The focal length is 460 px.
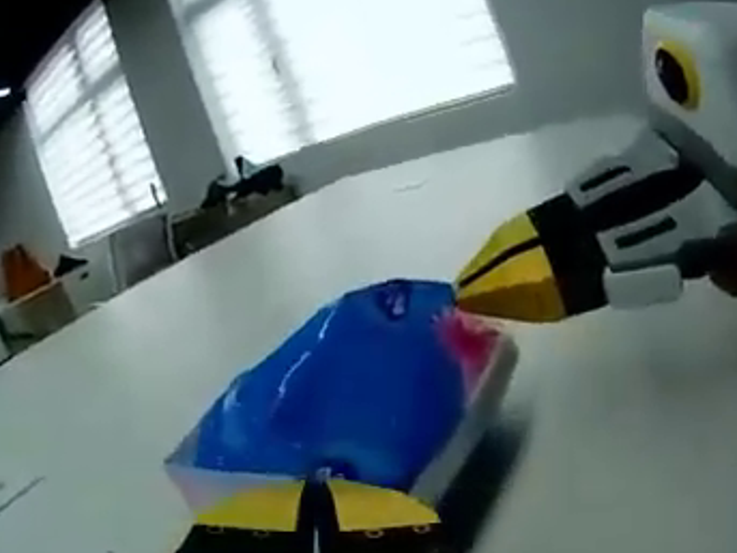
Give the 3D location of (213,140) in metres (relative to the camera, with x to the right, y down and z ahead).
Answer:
(-1.054, -0.933, 2.917)

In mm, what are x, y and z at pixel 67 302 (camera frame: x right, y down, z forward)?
(-2115, 193, 2719)

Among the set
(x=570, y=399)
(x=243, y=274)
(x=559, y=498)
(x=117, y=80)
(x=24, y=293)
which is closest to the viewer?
(x=559, y=498)

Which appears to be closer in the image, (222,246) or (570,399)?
(570,399)

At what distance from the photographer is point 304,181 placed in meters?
2.738

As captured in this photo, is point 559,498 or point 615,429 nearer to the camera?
point 559,498

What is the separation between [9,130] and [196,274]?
5.181 m

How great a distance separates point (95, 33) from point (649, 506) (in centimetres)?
438.5

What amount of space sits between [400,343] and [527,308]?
0.053 metres

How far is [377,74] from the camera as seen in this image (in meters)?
2.319

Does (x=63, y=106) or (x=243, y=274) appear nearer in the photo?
(x=243, y=274)

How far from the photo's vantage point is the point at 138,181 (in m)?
3.412

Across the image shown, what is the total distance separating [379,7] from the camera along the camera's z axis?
7.055 feet

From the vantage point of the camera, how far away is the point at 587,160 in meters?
0.715

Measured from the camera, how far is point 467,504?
16.9 centimetres

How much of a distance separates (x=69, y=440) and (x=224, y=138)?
288.4cm

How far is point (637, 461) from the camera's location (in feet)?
0.500

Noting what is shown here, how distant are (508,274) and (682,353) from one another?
0.398 ft

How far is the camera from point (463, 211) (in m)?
0.648

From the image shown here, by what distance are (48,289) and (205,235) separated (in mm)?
1281

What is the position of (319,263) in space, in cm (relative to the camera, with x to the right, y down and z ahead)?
(-6.8, -1.7, 62.2)

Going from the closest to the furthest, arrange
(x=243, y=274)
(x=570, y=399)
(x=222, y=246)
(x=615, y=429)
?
(x=615, y=429)
(x=570, y=399)
(x=243, y=274)
(x=222, y=246)

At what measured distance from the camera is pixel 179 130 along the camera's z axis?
300.8 cm
